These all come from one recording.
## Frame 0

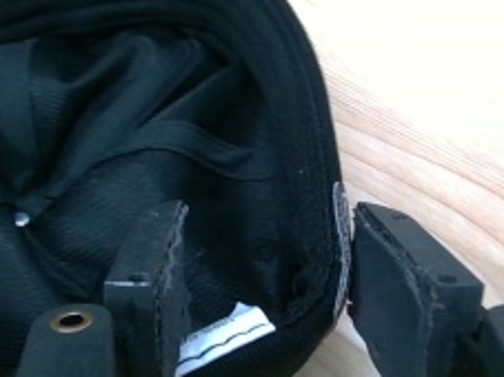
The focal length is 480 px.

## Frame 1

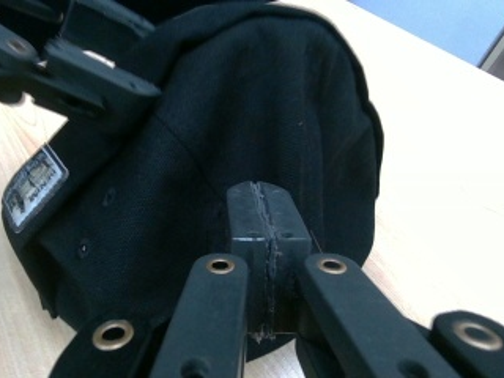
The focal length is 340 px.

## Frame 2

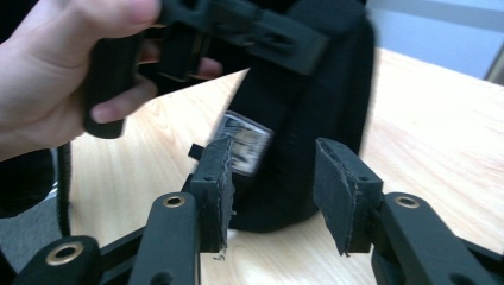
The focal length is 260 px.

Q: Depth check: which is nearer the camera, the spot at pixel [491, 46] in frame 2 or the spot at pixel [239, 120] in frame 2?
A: The spot at pixel [239, 120] in frame 2
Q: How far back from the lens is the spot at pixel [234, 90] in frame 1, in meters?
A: 0.126 m
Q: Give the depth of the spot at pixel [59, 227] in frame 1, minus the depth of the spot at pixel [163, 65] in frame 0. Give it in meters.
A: -0.051 m
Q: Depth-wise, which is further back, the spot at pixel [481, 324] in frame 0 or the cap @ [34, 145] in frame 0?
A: The cap @ [34, 145] in frame 0
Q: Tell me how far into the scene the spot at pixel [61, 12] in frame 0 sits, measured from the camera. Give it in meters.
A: 0.206 m
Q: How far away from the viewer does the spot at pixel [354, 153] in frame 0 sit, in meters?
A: 0.175 m
